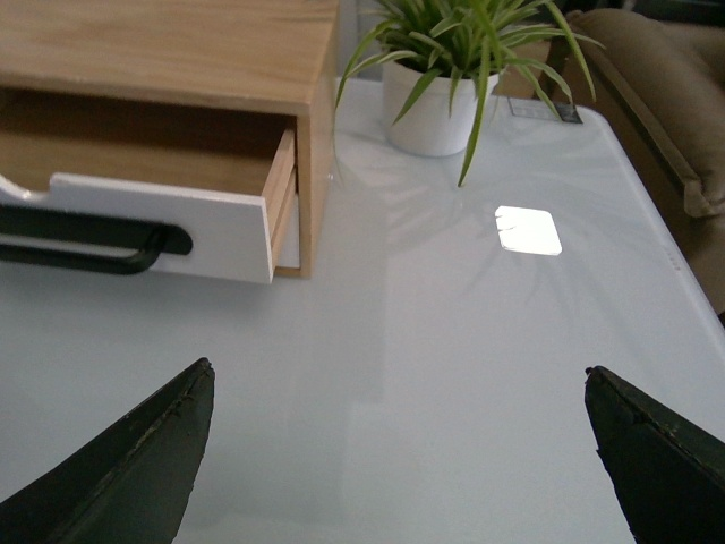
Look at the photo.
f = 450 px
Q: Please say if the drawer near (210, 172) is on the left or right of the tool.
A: left
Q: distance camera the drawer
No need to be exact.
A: 41 cm
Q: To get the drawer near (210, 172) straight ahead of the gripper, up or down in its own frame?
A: down
